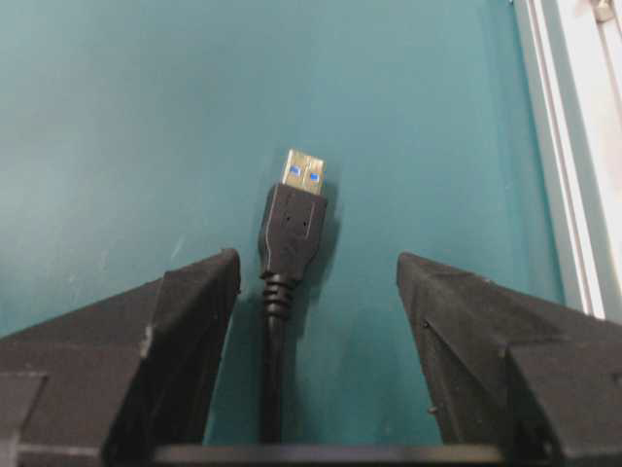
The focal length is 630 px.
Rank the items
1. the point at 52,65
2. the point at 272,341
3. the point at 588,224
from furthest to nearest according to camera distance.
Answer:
the point at 52,65 > the point at 588,224 > the point at 272,341

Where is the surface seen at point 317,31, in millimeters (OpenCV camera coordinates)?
(3, -72, 215)

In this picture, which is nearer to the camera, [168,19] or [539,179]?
[539,179]

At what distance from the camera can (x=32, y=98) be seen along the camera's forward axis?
0.190 m

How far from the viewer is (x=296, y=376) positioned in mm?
156

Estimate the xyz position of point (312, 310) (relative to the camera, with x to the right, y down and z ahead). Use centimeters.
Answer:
(0.1, 1.8, 16.6)

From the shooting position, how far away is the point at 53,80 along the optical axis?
0.638ft

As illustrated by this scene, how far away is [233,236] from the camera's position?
0.571 feet

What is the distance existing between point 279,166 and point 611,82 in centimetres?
10.1

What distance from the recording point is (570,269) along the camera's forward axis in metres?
0.174

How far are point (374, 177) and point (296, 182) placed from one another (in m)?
0.027

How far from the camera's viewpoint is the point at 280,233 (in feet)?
0.529

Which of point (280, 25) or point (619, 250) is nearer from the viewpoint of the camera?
point (619, 250)

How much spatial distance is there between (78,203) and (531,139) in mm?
137

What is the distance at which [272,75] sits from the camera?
204 millimetres

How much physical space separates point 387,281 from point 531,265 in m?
0.042

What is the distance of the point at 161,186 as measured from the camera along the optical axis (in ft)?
0.594

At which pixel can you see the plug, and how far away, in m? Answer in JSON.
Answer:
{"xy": [292, 229], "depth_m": 0.163}
